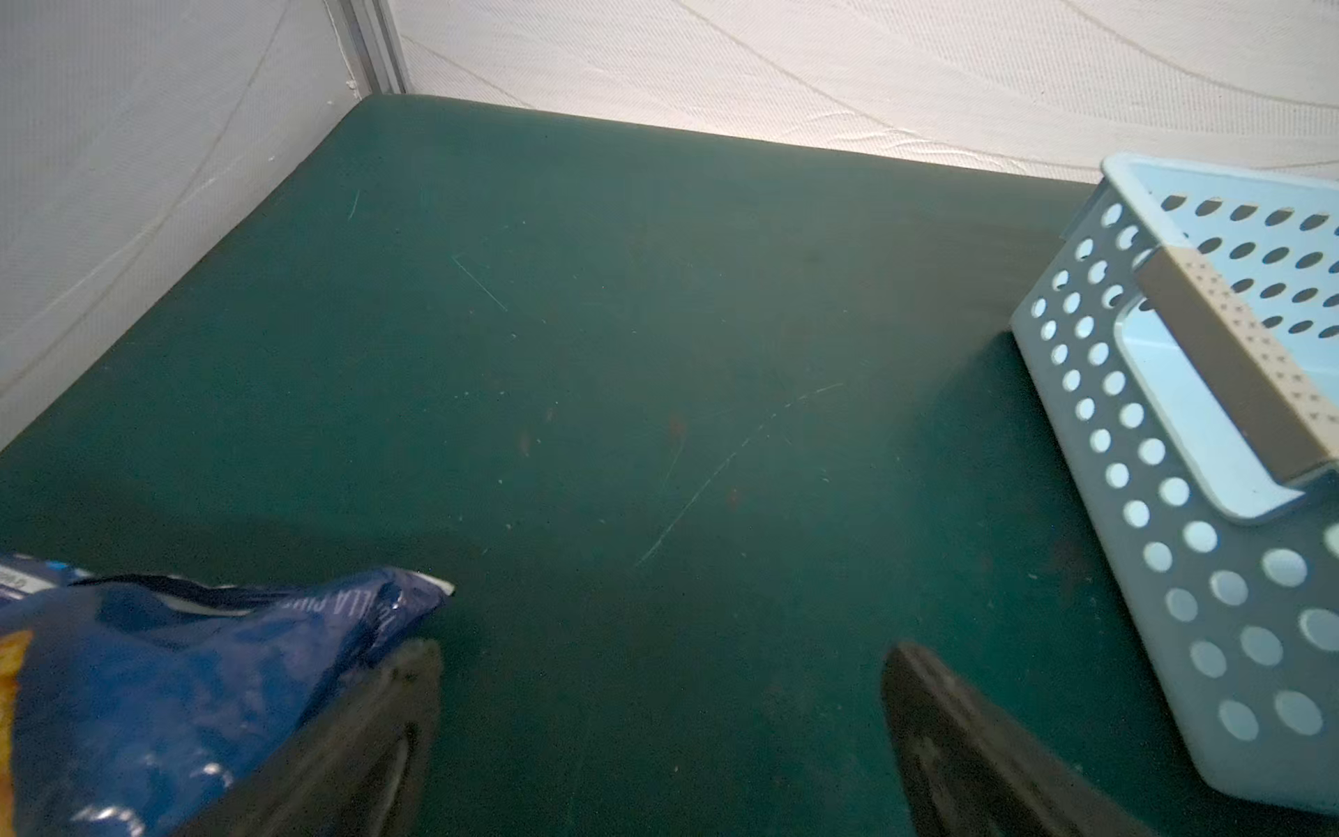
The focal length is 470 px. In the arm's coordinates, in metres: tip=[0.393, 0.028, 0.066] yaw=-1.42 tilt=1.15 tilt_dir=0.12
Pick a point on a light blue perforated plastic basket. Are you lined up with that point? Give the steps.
Light blue perforated plastic basket: at (1195, 508)
Spot straight below the gripper: (649, 715)
Error right in the image ≈ 0.166 m
Error up in the image ≈ 0.047 m
Image right, in the arm's axes = (cos(yaw), sin(yaw)) = (cos(-1.42), sin(-1.42)) = (0.150, -0.989)
Image up, in the arm's axes = (-sin(yaw), cos(yaw)) = (0.989, 0.150)
Move = error right · image right + error up · image up = 0.166 · (0.150, -0.989) + 0.047 · (0.989, 0.150) = (0.071, -0.157) m
Target = tip + move = (0.393, 0.028) + (0.071, -0.157) = (0.464, -0.129) m
Length of the move = √(0.071² + (-0.157)²) = 0.172 m
Lined up (within 0.02 m)? 0.172 ≥ 0.02, so no
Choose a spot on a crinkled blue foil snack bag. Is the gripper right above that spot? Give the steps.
Crinkled blue foil snack bag: at (180, 687)
Spot straight below the gripper: (649, 715)
Error right in the image ≈ -0.098 m
Error up in the image ≈ -0.003 m
Image right, in the arm's axes = (cos(yaw), sin(yaw)) = (cos(-1.42), sin(-1.42)) = (0.150, -0.989)
Image up, in the arm's axes = (-sin(yaw), cos(yaw)) = (0.989, 0.150)
Move = error right · image right + error up · image up = -0.098 · (0.150, -0.989) + (-0.003) · (0.989, 0.150) = (-0.018, 0.096) m
Target = tip + move = (0.393, 0.028) + (-0.018, 0.096) = (0.375, 0.124) m
Length of the move = √((-0.018)² + 0.096²) = 0.098 m
Lined up (within 0.02 m)? 0.098 ≥ 0.02, so no
